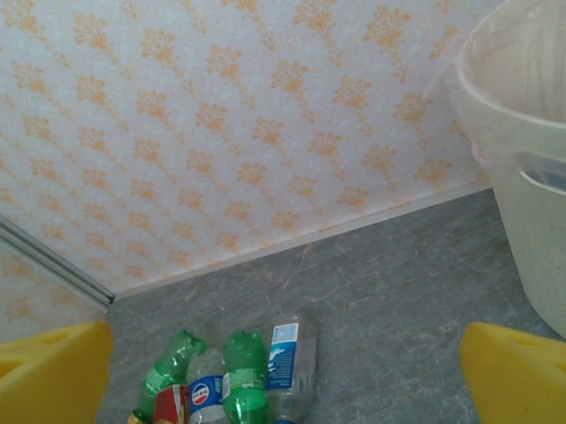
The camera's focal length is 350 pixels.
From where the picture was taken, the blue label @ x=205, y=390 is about 47.6 cm away.
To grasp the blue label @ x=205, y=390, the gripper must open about 4.7 cm.
